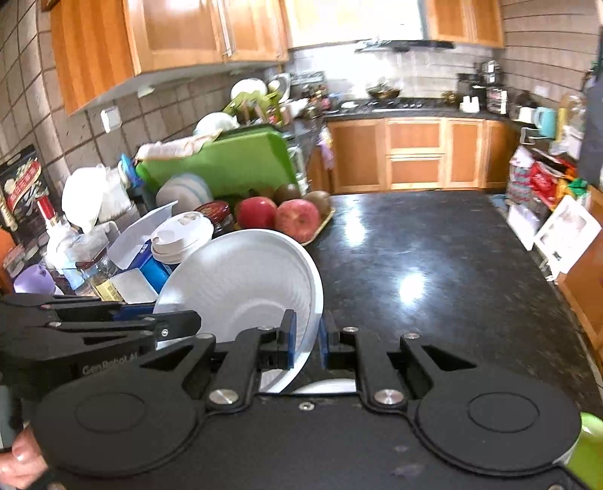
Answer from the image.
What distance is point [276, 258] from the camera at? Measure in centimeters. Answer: approximately 17.9 cm
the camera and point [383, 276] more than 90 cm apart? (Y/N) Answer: N
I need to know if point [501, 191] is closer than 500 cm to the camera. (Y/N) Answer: Y
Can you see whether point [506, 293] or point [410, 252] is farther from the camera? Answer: point [410, 252]
